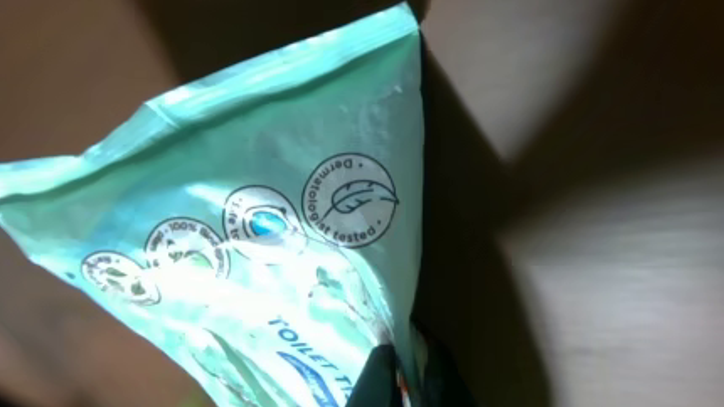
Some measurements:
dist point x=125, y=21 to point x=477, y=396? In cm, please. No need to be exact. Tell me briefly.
Around 12 cm, point to point.
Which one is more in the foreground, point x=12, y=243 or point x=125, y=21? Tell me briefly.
Going with point x=125, y=21.
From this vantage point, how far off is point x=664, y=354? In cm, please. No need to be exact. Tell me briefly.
Point x=664, y=354 sits about 10 cm away.
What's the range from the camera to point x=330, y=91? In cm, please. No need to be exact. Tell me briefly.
I'd say 9 cm.
